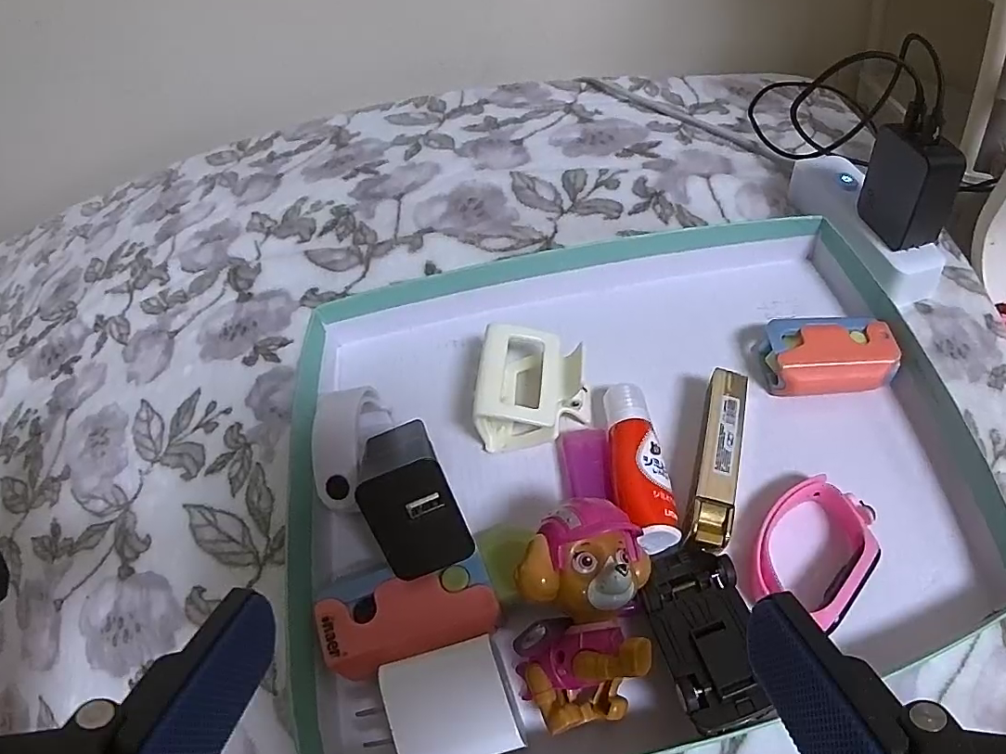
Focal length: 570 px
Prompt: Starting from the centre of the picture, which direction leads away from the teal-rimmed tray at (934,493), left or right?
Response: left

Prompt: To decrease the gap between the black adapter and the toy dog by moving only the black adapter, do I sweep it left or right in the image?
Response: left

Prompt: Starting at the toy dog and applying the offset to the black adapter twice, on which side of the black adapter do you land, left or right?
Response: right

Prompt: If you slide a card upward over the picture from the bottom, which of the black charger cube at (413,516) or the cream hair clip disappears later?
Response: the cream hair clip

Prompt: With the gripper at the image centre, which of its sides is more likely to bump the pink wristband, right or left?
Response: right

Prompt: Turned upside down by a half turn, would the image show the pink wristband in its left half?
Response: yes

